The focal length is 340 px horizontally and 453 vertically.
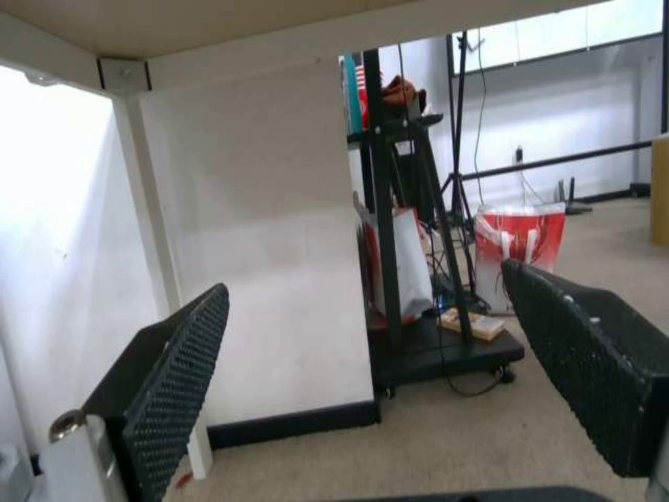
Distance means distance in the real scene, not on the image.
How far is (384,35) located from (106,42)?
0.49 m

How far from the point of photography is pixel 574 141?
2.83 metres

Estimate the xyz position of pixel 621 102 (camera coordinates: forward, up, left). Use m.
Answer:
(2.762, 0.948, -2.323)

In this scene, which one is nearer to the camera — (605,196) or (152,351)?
(152,351)

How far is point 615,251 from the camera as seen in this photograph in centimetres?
177.0

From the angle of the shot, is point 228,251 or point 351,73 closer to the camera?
point 228,251

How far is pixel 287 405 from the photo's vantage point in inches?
35.86

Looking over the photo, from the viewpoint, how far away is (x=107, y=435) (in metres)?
0.07

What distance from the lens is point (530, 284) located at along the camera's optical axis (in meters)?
0.10

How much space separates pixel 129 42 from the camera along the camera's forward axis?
56.9cm

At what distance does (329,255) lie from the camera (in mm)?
841

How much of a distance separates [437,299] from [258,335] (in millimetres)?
687

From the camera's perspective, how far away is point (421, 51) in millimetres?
2638

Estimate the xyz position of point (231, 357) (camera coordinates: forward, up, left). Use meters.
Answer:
(0.887, -0.197, 0.274)

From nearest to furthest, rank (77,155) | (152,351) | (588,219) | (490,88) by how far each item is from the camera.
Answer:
(152,351) → (77,155) → (588,219) → (490,88)

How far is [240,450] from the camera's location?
88.9 cm

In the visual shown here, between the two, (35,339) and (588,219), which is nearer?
(35,339)

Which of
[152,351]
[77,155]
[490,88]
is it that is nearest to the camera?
[152,351]

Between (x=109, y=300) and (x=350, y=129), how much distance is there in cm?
72.6

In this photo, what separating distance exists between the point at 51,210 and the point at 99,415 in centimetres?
100.9

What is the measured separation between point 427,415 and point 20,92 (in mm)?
1169

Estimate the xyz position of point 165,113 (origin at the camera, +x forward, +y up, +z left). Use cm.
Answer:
(78.9, 25.2, 40.1)

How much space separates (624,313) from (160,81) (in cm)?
76.6
